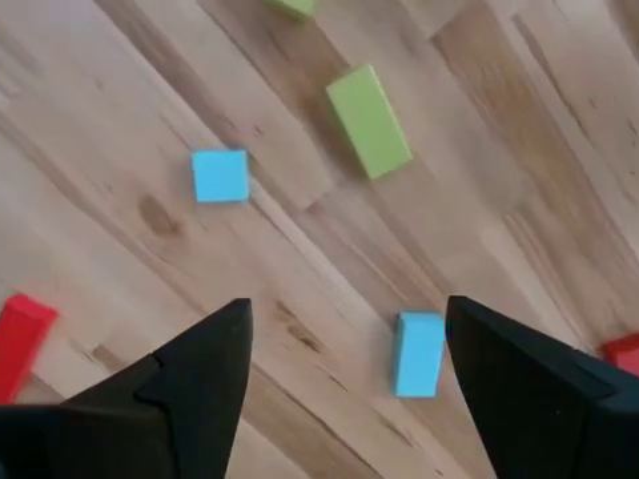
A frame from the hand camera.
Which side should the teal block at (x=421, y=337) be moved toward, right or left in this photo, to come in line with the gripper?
Left
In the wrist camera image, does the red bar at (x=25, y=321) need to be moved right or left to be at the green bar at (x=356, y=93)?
Right
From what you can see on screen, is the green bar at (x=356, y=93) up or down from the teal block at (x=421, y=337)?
Up
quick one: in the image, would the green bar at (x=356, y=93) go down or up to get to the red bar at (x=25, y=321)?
Down
